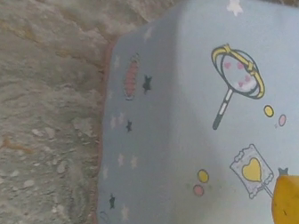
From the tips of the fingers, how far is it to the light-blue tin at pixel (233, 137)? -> Around 0.035 m to the light-blue tin at pixel (233, 137).
